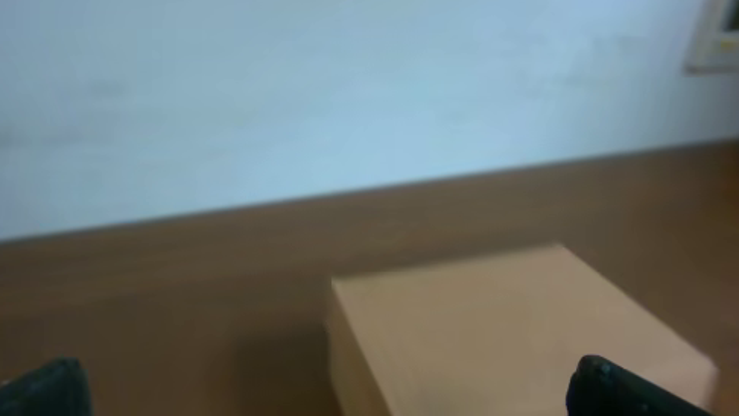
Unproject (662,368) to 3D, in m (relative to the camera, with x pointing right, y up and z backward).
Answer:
(0.164, -0.090, -0.288)

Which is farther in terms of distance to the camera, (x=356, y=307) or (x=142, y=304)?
(x=142, y=304)

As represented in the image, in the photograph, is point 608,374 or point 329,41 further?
point 329,41

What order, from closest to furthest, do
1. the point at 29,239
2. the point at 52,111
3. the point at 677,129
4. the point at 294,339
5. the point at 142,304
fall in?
the point at 294,339, the point at 142,304, the point at 52,111, the point at 29,239, the point at 677,129

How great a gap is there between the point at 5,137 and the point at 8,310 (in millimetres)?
192

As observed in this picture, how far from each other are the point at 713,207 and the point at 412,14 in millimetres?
486

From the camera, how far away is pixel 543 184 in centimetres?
74.4

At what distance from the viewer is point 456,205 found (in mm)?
676

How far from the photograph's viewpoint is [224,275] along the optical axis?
0.515 metres

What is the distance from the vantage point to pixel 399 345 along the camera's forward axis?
0.968 feet

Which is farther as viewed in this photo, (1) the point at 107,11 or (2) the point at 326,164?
(2) the point at 326,164

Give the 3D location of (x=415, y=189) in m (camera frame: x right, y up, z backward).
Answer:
(0.065, 0.027, -0.713)

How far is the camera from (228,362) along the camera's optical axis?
41.1 centimetres

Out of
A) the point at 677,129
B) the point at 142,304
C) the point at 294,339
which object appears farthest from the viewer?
the point at 677,129

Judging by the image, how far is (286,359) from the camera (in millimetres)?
419

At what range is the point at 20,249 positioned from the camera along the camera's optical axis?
0.538 metres

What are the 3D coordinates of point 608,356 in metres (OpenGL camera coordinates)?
(0.137, -0.085, -0.293)

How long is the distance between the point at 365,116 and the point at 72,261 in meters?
0.396

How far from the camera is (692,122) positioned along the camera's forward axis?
0.907m

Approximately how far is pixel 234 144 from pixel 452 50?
31.0 centimetres

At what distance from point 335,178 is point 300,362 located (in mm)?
325

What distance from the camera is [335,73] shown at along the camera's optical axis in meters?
0.615

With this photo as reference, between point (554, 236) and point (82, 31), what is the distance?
57.9 cm
